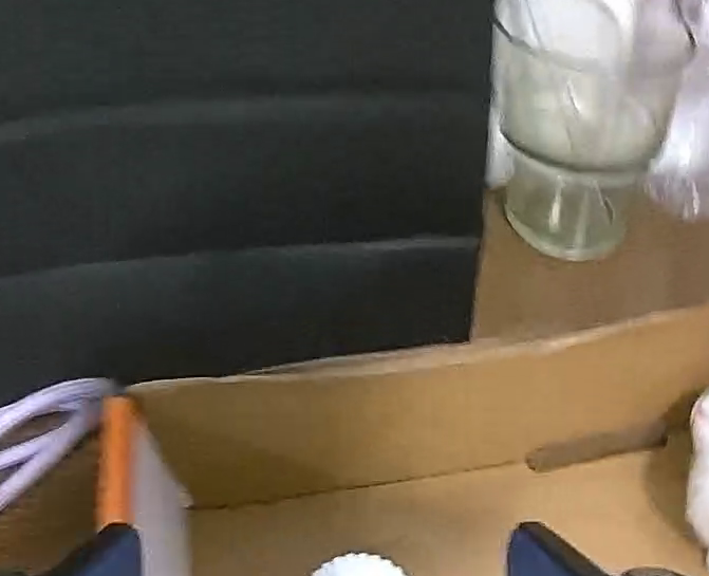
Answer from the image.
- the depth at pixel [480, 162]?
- In this image, the depth of pixel [480, 162] is roughly 259 millimetres.
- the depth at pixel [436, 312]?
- In this image, the depth of pixel [436, 312] is roughly 308 millimetres.
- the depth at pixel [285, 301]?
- In this image, the depth of pixel [285, 301] is roughly 298 millimetres.
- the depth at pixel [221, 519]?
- In this image, the depth of pixel [221, 519] is roughly 272 millimetres.
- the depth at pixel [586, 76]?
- In this image, the depth of pixel [586, 76] is roughly 296 millimetres.
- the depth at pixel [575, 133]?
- In this image, the depth of pixel [575, 133] is roughly 317 millimetres.
